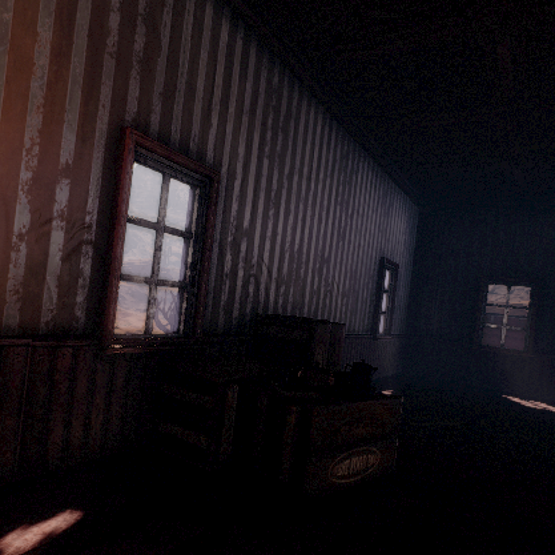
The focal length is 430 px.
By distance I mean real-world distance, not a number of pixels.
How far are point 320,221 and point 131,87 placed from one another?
3268 millimetres

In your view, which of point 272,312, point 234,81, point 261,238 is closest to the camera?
point 234,81

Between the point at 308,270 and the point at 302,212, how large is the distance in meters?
0.76

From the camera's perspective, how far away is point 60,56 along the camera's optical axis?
2.48 metres

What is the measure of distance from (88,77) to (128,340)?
5.72 ft

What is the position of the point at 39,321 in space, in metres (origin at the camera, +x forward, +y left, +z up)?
(2.44, 1.45, -0.27)

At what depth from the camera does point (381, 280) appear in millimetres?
8023

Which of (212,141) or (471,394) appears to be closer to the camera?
(212,141)

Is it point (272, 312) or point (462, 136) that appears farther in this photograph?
point (462, 136)

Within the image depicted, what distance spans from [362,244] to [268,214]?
9.84 ft

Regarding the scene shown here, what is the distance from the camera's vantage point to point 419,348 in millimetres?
9860

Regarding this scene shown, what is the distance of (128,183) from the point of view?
287 cm

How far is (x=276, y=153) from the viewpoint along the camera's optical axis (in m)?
4.67

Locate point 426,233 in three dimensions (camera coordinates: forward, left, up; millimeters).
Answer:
(10133, -3325, 976)

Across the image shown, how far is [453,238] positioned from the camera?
9.84 m

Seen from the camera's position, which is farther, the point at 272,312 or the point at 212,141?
the point at 272,312

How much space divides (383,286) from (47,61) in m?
7.10

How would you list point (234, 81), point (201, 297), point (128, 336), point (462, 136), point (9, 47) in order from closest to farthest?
point (9, 47) → point (128, 336) → point (201, 297) → point (234, 81) → point (462, 136)

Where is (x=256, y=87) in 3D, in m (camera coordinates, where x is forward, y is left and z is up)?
(4.27, 0.23, 1.86)

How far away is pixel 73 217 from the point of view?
8.56ft

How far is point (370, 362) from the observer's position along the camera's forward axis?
7977 millimetres

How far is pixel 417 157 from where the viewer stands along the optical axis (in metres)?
7.60

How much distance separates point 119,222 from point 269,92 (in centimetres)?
246
